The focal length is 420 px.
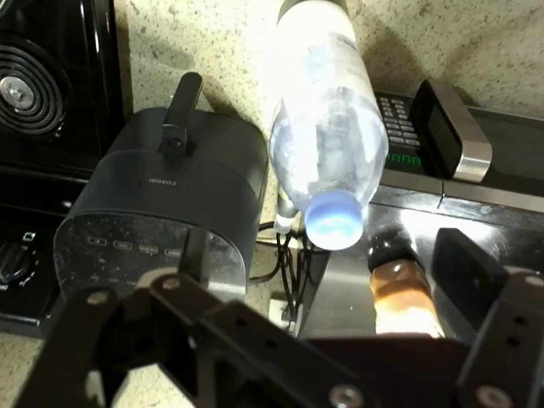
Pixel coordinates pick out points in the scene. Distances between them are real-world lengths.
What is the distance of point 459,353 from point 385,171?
37.2 centimetres

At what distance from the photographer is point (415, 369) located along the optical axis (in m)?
0.09

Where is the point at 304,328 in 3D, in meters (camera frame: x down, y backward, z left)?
(0.186, -0.621, -0.047)

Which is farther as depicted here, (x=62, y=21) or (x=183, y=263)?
(x=62, y=21)

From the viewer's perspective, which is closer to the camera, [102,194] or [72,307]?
[72,307]

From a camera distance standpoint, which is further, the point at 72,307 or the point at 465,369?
the point at 72,307

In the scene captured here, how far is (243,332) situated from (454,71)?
659mm

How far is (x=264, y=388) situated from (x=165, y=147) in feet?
1.71

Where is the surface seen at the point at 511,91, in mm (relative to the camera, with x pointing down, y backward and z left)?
(-171, -658, -363)

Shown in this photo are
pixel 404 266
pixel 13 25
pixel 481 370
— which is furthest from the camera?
pixel 13 25

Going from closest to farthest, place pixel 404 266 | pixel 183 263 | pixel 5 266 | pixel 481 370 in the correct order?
pixel 481 370 < pixel 183 263 < pixel 404 266 < pixel 5 266

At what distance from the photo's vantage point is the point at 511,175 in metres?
0.49

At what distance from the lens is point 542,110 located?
0.68 meters

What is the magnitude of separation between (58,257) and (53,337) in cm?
47.8

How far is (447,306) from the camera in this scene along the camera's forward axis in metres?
0.54

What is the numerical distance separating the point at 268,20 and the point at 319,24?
0.767 feet

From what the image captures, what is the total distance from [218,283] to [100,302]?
0.44m

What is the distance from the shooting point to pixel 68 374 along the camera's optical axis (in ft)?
0.26

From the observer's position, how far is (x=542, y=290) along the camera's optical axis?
117mm

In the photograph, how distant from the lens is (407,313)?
45.0 centimetres

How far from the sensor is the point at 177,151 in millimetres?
567

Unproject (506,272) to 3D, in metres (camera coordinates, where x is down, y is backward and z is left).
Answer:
(0.021, -0.132, -0.072)

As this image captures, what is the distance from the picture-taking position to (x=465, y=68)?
639 millimetres
